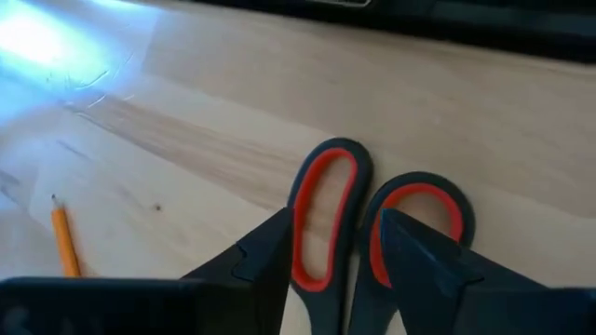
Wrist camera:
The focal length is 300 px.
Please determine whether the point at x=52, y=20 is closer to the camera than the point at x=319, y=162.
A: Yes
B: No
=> B: No
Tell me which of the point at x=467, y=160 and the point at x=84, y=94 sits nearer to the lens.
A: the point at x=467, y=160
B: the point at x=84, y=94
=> A: the point at x=467, y=160
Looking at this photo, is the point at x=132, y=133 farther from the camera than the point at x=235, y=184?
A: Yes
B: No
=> A: Yes
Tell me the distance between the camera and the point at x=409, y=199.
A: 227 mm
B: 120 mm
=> B: 120 mm
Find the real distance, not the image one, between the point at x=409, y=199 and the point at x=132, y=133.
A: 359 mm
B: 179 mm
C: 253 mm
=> B: 179 mm
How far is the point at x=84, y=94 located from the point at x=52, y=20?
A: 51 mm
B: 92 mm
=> B: 92 mm
